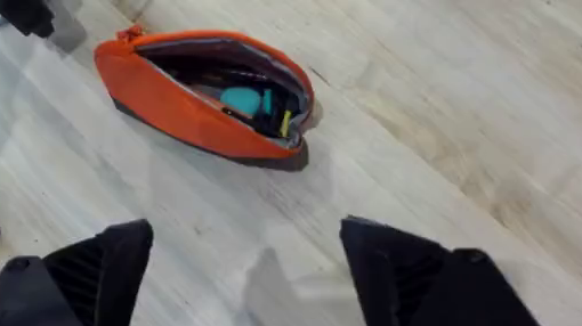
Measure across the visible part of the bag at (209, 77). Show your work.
True size ≈ 11.3 cm
Edges: (187, 144), (225, 31)
Apparent size = √((225 − 187)² + (144 − 31)²) = 119 px
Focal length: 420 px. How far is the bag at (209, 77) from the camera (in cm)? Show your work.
Depth = focal length × true size / apparent size = 420 × 11.3 / 119 = 39.9 cm
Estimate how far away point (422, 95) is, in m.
0.419
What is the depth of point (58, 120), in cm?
49.8
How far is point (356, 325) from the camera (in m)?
0.410
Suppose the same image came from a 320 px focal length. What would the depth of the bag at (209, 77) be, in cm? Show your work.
Depth = focal length × true size / apparent size = 320 × 11.3 / 119 = 30.4 cm
